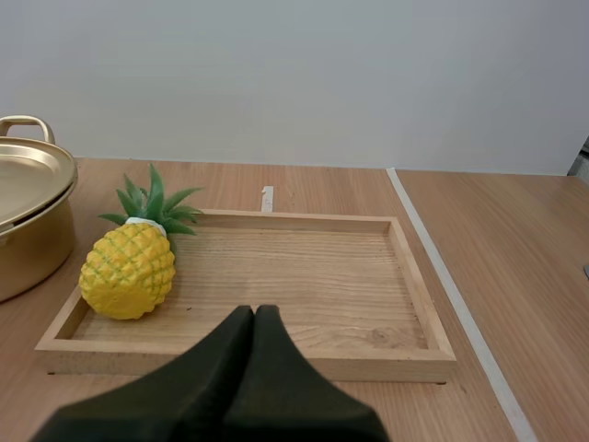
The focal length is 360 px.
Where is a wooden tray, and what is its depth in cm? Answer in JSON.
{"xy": [342, 278], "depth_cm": 29.8}
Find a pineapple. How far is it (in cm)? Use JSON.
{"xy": [127, 269], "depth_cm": 22.0}
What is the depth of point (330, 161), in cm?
47.7
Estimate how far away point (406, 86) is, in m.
0.420
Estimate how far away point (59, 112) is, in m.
0.431
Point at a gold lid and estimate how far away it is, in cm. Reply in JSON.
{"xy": [38, 169], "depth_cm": 29.9}
